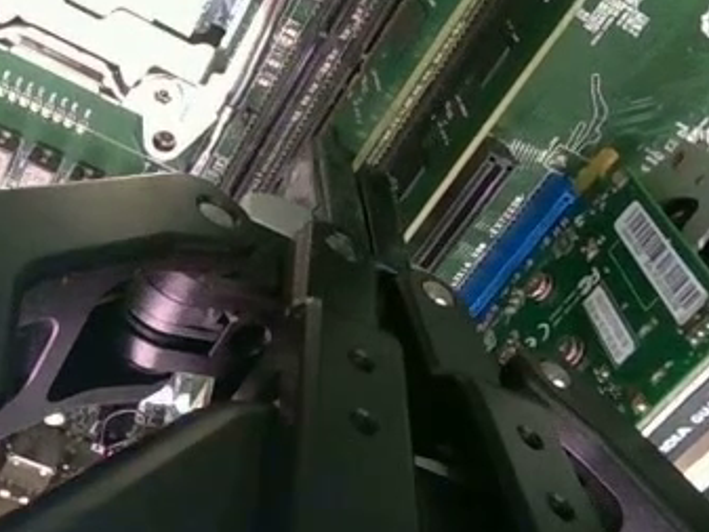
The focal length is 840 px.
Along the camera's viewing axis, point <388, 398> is 0.094 meters out.
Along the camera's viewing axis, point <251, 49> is 0.177 meters out.
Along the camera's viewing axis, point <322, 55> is 0.180 meters out.
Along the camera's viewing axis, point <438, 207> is 0.197 meters out.
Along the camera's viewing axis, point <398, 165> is 0.190 meters out.
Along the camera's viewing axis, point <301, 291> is 0.118 meters out.
